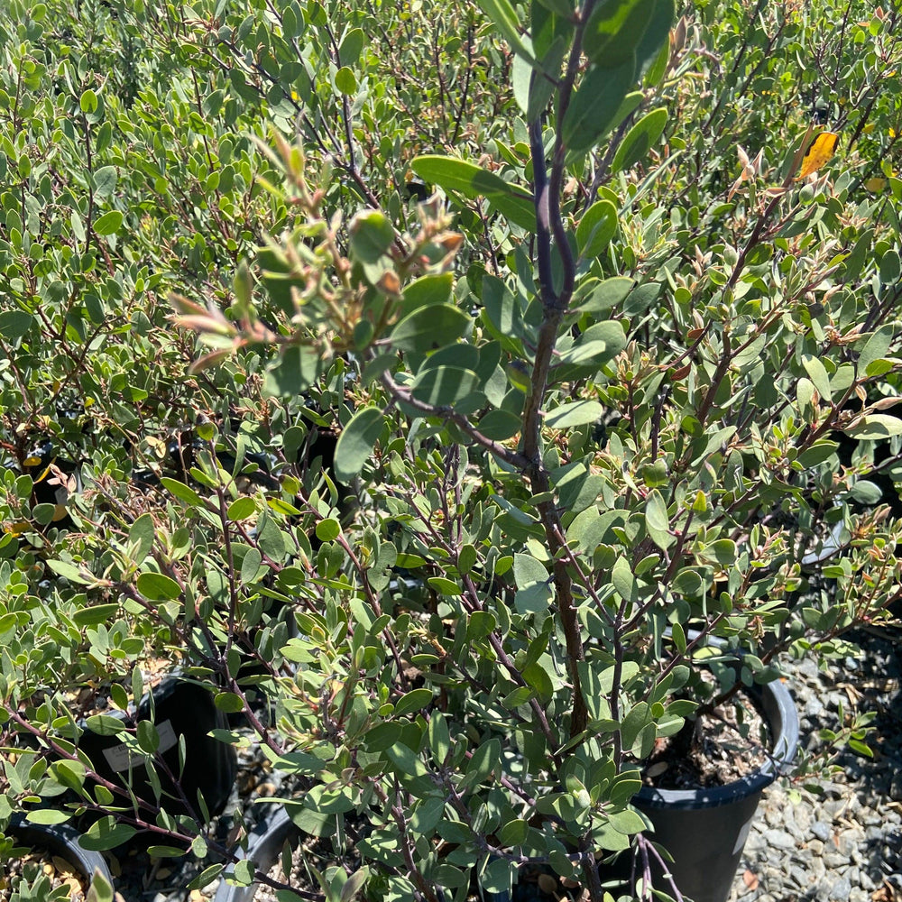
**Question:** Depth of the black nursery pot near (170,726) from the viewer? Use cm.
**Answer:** roughly 173.6 centimetres

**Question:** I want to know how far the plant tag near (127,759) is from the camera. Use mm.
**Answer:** roughly 1710 millimetres

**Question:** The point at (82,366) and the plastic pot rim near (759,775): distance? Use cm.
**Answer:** roughly 111.8 centimetres

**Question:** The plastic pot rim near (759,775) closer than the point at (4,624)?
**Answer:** no

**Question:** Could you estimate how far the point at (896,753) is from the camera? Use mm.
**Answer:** roughly 2039 millimetres

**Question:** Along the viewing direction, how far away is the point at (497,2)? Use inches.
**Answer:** roughly 36.2 inches

